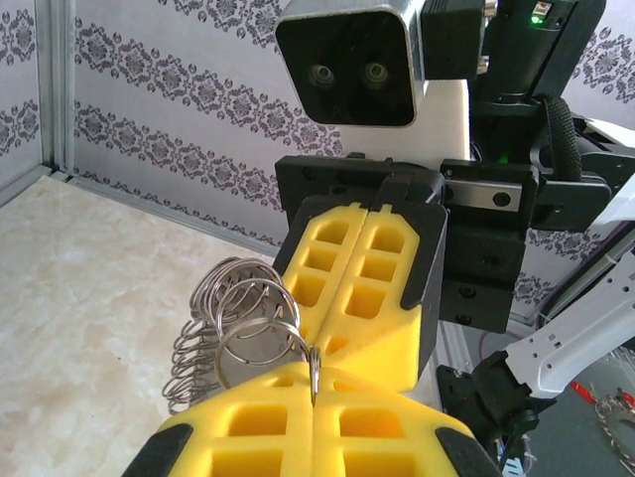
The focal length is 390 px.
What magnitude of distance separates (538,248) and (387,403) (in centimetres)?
80.6

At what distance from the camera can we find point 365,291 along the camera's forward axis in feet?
0.39

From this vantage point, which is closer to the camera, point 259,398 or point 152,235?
point 259,398

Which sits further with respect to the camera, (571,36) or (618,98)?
(618,98)

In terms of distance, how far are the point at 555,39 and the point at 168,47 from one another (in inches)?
22.72

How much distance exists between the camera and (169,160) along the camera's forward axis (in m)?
0.71

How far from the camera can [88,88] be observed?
0.65 metres

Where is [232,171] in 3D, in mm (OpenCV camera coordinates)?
(-143, -129, 715)

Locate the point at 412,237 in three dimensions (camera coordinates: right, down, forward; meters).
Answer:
(0.032, -0.002, 0.125)

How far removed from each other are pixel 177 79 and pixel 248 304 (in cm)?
61.5

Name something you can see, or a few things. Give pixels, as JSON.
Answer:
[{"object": "keyring", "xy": [233, 328]}]

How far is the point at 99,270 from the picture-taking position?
54.9 cm

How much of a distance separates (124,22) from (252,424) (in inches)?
26.94

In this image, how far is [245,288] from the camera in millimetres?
119

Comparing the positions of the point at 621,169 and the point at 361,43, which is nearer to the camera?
the point at 361,43

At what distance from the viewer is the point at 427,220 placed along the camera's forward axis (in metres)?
0.13

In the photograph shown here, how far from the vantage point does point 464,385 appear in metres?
0.62

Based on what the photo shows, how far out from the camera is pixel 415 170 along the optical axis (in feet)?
0.48
